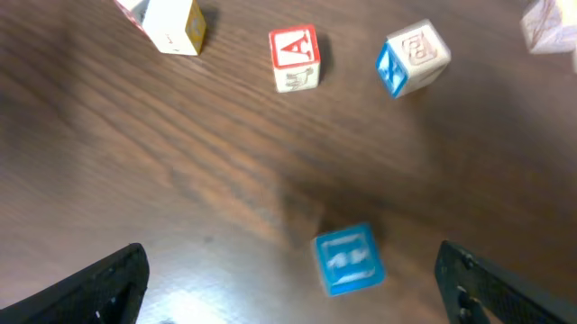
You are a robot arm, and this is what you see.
(1) Distance and direction, both horizontal and vertical, from the gripper's aim to the white block near column 413, row 59? Answer in a sentence.
Solution: The end effector points straight at the white block near column 413, row 59 after shifting 77 millimeters to the right and 54 millimeters up.
(2) how far in front of the tool tip is the blue block near column 352, row 266, along the approach
Answer in a sentence.
Solution: In the gripper's forward direction, the gap from the tips to the blue block near column 352, row 266 measures 44 millimeters.
(3) how far do the fingers have to go forward to get to the white block near column 413, row 59
Answer in a sentence.
Solution: Along where the gripper points, the separation between its tips and the white block near column 413, row 59 is 116 millimeters.
(4) Work out how far left or right the blue block near column 352, row 266 is from the claw. Answer in a sentence.
Solution: The lateral move that lines the hand up with the blue block near column 352, row 266 is 34 millimeters to the right.
